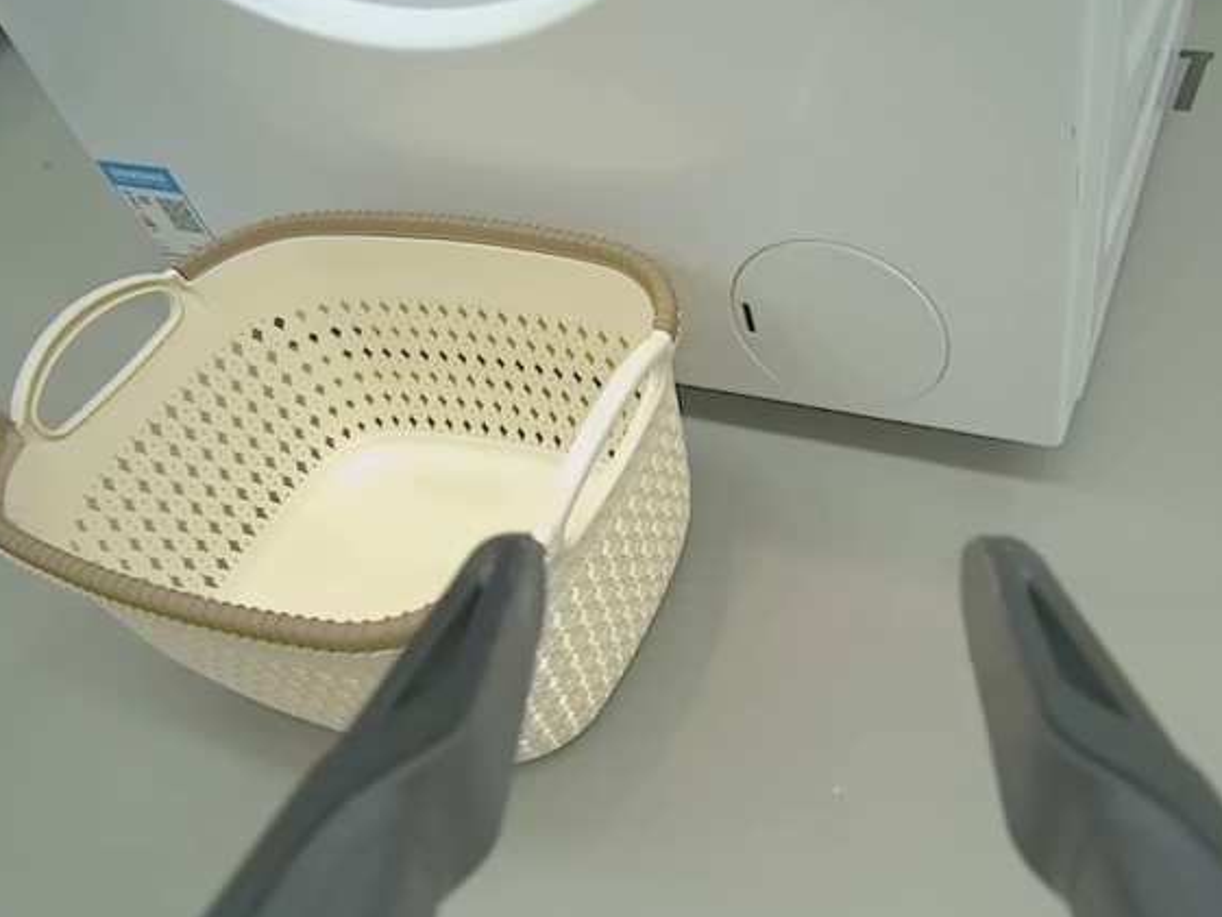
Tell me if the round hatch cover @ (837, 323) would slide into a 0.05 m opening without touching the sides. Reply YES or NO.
NO
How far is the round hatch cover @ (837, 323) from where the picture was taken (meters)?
approximately 0.533 m
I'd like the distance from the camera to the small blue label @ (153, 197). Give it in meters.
approximately 0.662 m
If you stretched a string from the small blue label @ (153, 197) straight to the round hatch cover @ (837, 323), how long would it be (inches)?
approximately 17.1 in
